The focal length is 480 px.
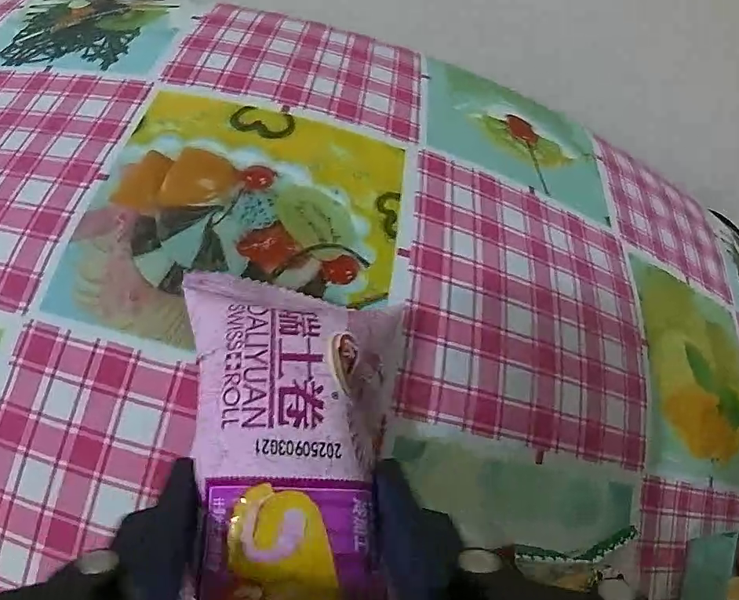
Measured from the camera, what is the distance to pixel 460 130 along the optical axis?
0.231 m

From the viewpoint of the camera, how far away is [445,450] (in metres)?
0.152

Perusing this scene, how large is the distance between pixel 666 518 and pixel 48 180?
0.294 meters

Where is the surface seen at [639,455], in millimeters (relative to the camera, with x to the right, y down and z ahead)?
(120, 62, 178)

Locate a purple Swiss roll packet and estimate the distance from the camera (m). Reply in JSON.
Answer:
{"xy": [277, 375], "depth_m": 0.108}

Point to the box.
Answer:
[704,575]

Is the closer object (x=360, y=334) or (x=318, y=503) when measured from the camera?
(x=318, y=503)

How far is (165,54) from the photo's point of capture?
19.9 cm

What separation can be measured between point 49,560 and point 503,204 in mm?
223

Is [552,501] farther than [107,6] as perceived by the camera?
No

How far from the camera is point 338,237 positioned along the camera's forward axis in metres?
0.176

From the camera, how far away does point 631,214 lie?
254 mm

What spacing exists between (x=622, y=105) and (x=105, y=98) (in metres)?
0.305

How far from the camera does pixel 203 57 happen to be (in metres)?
0.204

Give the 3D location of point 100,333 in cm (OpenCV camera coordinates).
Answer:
(-8.3, 0.9, 13.2)

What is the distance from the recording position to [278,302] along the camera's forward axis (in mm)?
123

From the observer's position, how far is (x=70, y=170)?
15.6 centimetres

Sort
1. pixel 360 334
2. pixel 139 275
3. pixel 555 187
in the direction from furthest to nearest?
pixel 555 187 → pixel 139 275 → pixel 360 334

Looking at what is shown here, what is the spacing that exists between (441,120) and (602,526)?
19.6cm
